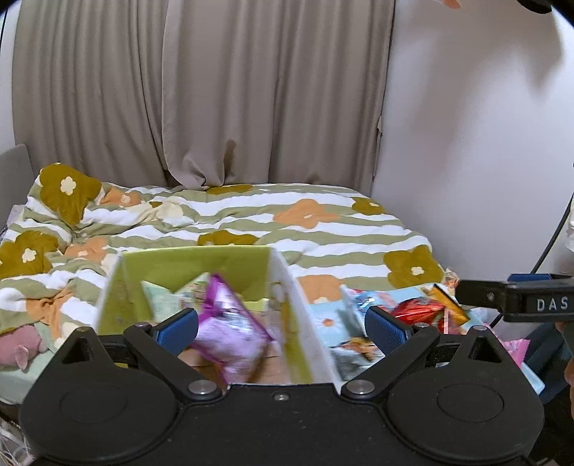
Prompt: In this image, is the light blue picture sheet at (333,315) over 19 centimetres away from the camera?
Options: No | Yes
Response: Yes

Prompt: How far is the light blue picture sheet at (333,315) away from the striped flower duvet at (251,214)?
Options: 73 centimetres | 37 centimetres
Response: 73 centimetres

Prompt: Is the red packet at (415,308) more than 50 centimetres from where the picture was taken?
Options: No | Yes
Response: No

